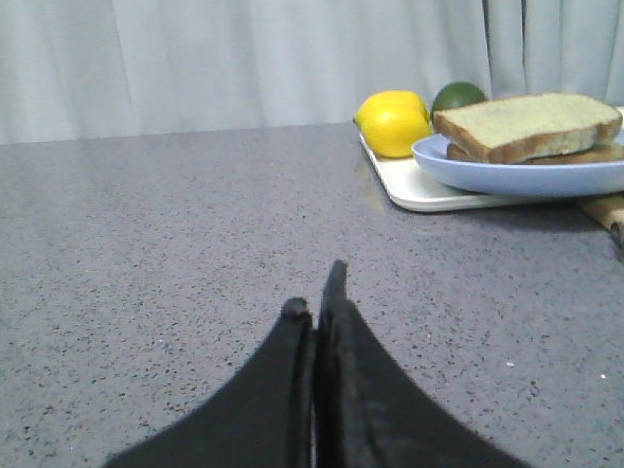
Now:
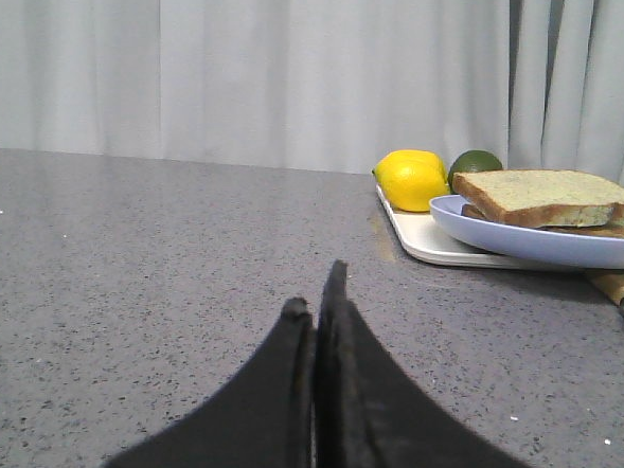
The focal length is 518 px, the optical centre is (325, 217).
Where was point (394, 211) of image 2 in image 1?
[379, 160]
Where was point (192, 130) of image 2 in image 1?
[164, 101]
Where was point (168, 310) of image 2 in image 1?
[160, 298]
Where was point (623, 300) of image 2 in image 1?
[614, 225]
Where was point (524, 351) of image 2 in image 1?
[517, 291]
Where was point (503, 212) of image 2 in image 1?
[486, 150]
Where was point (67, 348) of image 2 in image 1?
[63, 351]
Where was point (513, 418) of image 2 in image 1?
[509, 364]
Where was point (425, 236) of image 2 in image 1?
[411, 184]
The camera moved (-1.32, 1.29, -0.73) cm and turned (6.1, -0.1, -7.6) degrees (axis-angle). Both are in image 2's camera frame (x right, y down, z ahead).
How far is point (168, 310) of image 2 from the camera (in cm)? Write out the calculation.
Same point in image 1: (160, 298)
Lens distortion: small
Without the rotation = (160, 298) rotated by (-6.1, 0.1, 7.6) degrees = (144, 332)
Parallax in x = 144 − 168 = -24 px
Pixels from centre = 144 − 325 = -181 px
Depth = (focal length × move right − pixels from centre × move ahead) / parallax = (518 × (-1.32) − (-181) × (-0.73)) / (-24) = (-683.76 − 132.13) / (-24) = -815.89 / (-24) = 34.0 cm
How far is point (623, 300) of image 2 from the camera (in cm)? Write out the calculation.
Same point in image 1: (614, 225)
Lens distortion: small
Without the rotation = (614, 225) rotated by (-6.1, 0.1, 7.6) degrees = (611, 319)
Parallax in y = 319 − 300 = 19 px
Pixels from centre = 319 − 217 = 102 px
Depth = (focal length × move down − pixels from centre × move ahead) / parallax = (518 × 1.29 − 102 × (-0.73)) / 19 = (668.22 − (-74.46)) / 19 = 742.68 / 19 = 39.1 cm
